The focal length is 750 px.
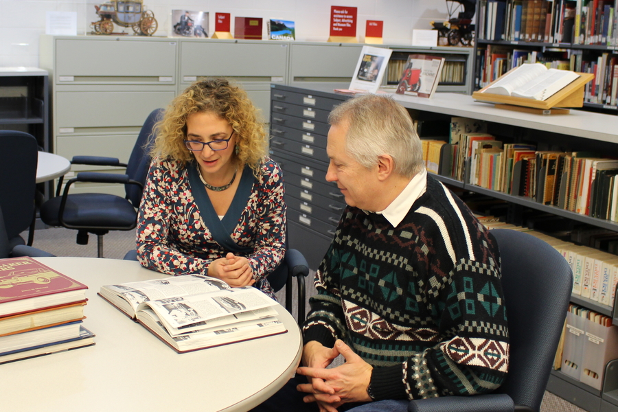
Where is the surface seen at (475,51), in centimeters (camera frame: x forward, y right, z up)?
(633, 140, 130)

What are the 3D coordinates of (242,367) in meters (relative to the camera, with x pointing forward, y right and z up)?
(1.51, -0.13, -0.32)

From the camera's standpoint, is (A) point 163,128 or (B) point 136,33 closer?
(A) point 163,128

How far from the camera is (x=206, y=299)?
1728 mm

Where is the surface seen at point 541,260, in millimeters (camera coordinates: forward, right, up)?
(1726, 528, -124)

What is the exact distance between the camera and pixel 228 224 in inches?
89.6

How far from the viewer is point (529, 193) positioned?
3.26 meters

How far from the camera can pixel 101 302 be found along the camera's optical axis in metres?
1.82

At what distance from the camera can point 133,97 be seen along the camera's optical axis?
18.2 feet

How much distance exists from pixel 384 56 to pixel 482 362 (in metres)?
2.65

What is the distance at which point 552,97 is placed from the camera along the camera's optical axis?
3240 mm

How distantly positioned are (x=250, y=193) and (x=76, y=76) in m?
3.51

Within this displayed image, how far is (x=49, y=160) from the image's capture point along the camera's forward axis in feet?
12.6

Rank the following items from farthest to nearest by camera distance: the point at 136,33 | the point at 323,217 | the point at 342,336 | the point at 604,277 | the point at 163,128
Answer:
the point at 136,33, the point at 323,217, the point at 604,277, the point at 163,128, the point at 342,336

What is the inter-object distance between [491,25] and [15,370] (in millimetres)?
5471

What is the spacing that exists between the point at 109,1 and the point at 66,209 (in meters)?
2.64

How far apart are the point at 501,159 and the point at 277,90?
5.79 feet

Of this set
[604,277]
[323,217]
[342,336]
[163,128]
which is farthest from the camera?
[323,217]

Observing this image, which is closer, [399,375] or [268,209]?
[399,375]

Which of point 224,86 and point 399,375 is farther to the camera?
point 224,86

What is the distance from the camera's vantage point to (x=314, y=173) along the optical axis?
4.31 meters

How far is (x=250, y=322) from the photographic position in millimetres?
1698

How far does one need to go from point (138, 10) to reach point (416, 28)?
2.88 m
